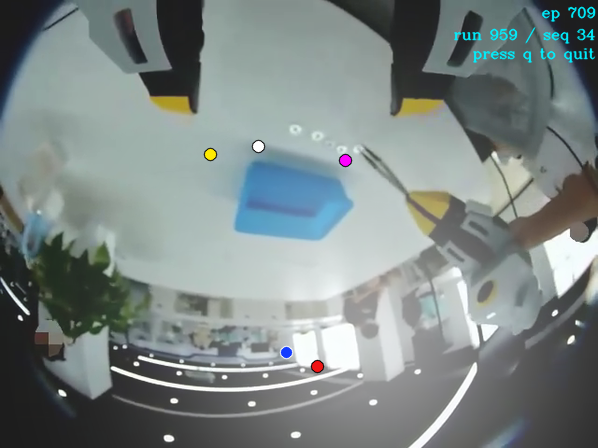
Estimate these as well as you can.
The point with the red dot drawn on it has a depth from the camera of 13.6 ft.
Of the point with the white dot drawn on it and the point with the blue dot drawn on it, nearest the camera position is the point with the white dot drawn on it.
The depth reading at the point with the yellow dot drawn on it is 0.9 ft.
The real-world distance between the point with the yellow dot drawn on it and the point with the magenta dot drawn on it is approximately 0.7 ft.
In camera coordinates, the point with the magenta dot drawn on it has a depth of 1.0 ft.
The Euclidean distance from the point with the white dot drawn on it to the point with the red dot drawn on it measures 19.3 ft.
